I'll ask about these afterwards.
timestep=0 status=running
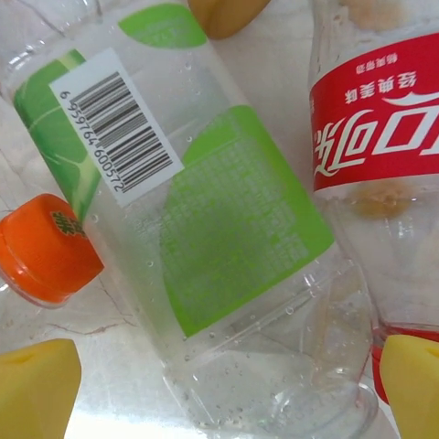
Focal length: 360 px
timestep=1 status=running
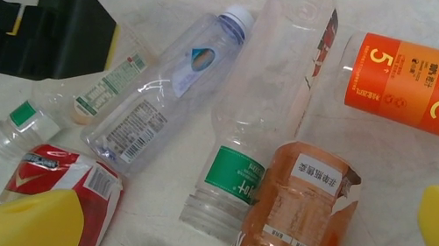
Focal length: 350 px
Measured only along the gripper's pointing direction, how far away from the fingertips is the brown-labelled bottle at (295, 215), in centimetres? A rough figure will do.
7 cm along the approach axis.
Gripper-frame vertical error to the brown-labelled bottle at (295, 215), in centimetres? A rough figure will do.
Shift 8 cm down to line up.
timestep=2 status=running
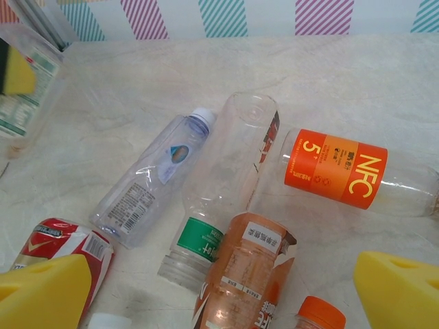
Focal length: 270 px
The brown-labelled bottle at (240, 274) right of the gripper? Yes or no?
Yes.
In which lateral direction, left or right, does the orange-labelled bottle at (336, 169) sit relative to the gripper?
For the orange-labelled bottle at (336, 169), it's right.
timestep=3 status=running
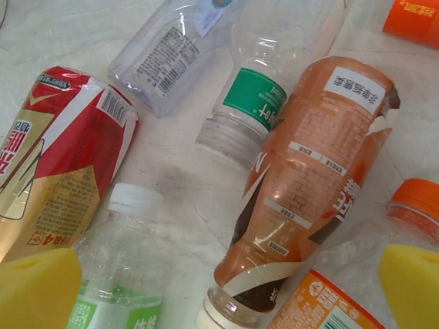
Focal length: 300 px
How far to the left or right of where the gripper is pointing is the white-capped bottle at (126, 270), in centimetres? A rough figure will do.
Should be 6 cm to the left.
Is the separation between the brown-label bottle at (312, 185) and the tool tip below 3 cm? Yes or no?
No.
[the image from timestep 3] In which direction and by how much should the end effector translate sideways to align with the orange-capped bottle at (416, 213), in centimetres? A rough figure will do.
About 9 cm to the right, I think.
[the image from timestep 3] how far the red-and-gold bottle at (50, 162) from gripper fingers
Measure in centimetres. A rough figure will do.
14 cm from the fingertips.
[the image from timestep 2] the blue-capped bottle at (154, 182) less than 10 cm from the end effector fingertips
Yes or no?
No.
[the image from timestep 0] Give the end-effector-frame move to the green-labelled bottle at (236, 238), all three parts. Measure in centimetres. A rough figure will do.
0 cm to the right, 3 cm up and 0 cm forward to reach the green-labelled bottle at (236, 238).
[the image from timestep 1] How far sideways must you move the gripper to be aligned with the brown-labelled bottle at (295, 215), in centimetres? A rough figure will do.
Roughly 3 cm to the right.
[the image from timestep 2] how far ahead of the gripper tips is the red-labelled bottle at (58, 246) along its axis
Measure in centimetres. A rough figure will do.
11 cm from the fingertips.
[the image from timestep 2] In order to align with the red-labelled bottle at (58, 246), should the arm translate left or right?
Left, that's it.
